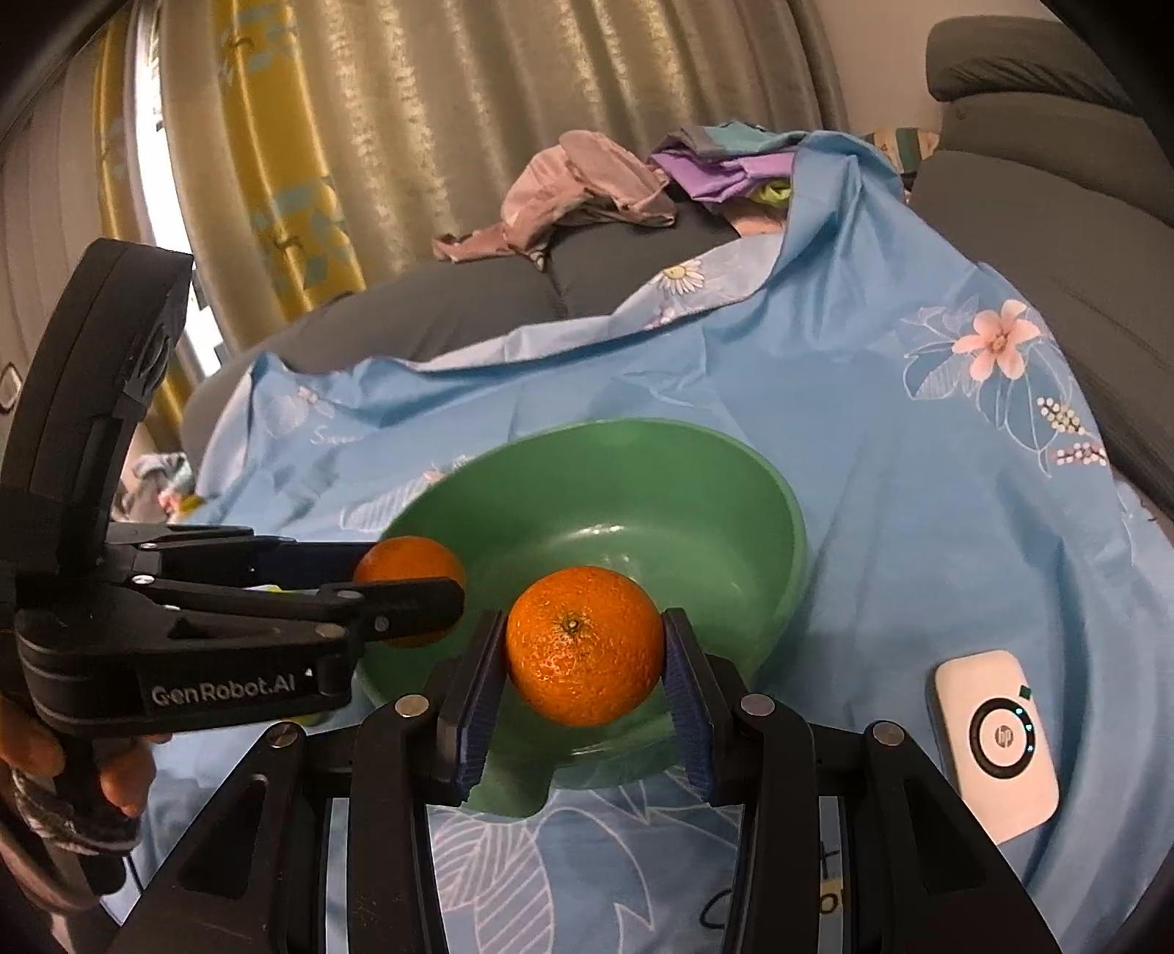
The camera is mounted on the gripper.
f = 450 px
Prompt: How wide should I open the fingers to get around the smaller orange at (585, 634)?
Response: 3.8 cm.

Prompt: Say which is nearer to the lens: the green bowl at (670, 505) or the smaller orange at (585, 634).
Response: The smaller orange.

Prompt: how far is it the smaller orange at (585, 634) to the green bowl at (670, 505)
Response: 17.7 cm.

